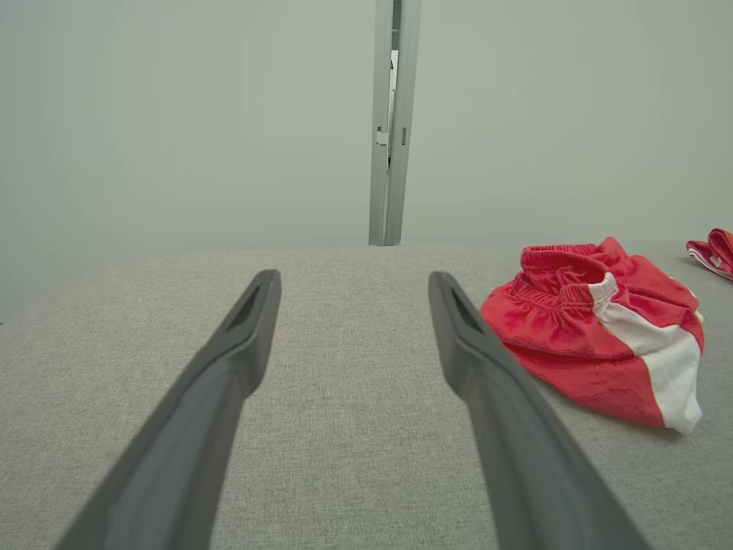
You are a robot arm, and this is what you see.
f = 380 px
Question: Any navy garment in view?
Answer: No.

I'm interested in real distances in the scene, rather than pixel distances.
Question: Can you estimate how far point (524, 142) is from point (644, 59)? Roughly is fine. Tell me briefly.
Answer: Looks like 286mm.

